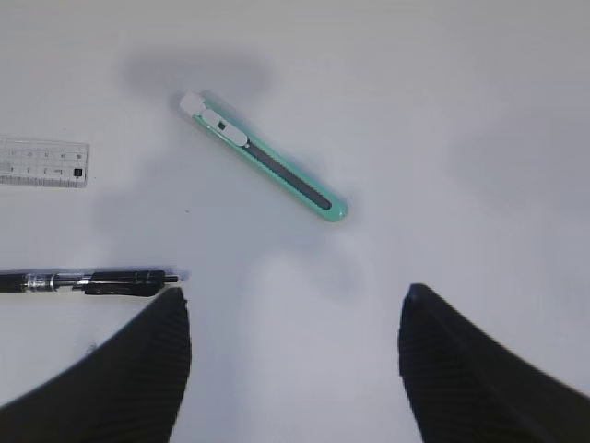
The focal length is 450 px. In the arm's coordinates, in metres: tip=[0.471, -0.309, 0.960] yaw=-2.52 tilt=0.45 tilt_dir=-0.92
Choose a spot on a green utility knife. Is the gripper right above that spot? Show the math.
Green utility knife: at (318, 198)
Spot straight below the gripper: (290, 250)
Gap right in the image ~ 0.018 m
Gap up in the image ~ 0.034 m
Image right, in the arm's axes = (cos(yaw), sin(yaw)) = (cos(-2.52), sin(-2.52)) = (-0.813, -0.582)
Image up, in the arm's axes = (-sin(yaw), cos(yaw)) = (0.582, -0.813)
Move = gap right * image right + gap up * image up = 0.018 * (-0.813, -0.582) + 0.034 * (0.582, -0.813) = (0.005, -0.038) m
New position = tip + move = (0.471, -0.309) + (0.005, -0.038) = (0.476, -0.347) m
Distance to move = sqrt(0.005**2 + (-0.038)**2) = 0.038 m
Lined up (within 0.02 m)? 0.038 >= 0.02, so no
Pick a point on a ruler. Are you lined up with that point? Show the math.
Ruler: at (31, 161)
Spot straight below the gripper: (290, 250)
Gap right in the image ~ -0.168 m
Gap up in the image ~ 0.059 m
Image right, in the arm's axes = (cos(yaw), sin(yaw)) = (cos(-2.52), sin(-2.52)) = (-0.813, -0.582)
Image up, in the arm's axes = (-sin(yaw), cos(yaw)) = (0.582, -0.813)
Move = gap right * image right + gap up * image up = -0.168 * (-0.813, -0.582) + 0.059 * (0.582, -0.813) = (0.171, 0.050) m
New position = tip + move = (0.471, -0.309) + (0.171, 0.050) = (0.642, -0.259) m
Distance to move = sqrt(0.171**2 + 0.050**2) = 0.178 m
Lined up (within 0.02 m)? 0.178 >= 0.02, so no
